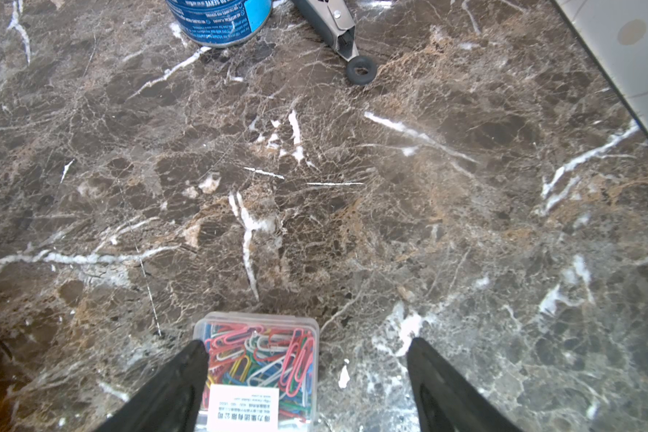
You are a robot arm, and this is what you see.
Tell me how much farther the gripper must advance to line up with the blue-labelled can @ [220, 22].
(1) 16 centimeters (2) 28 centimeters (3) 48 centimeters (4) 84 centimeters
(1)
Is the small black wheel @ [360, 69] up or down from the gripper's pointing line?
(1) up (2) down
(1)
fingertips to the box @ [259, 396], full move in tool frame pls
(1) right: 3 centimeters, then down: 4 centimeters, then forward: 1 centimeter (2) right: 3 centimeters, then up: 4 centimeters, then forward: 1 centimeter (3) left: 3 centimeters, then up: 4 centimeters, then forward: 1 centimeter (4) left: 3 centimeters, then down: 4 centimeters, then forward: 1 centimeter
(4)
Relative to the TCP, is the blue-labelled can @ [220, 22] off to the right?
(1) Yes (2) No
(2)
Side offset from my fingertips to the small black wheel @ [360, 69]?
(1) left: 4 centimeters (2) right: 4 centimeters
(2)
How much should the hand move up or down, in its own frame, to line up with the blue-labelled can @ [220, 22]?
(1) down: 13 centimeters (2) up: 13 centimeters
(2)
